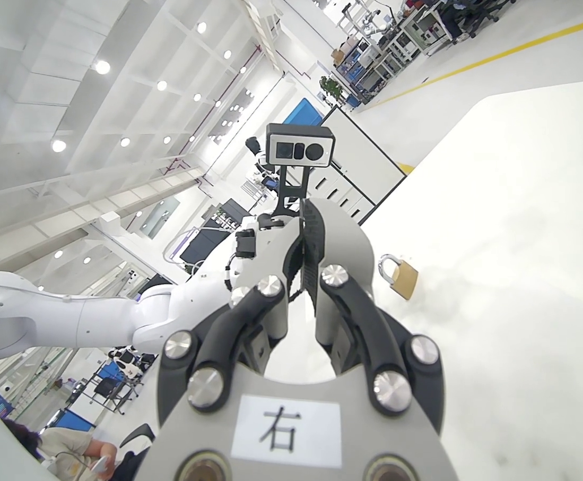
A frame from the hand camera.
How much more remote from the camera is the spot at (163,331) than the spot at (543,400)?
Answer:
About 27.9 cm.
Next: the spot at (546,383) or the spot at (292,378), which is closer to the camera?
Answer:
Looks like the spot at (546,383).
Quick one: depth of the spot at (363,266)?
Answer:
Depth: 10.3 cm.
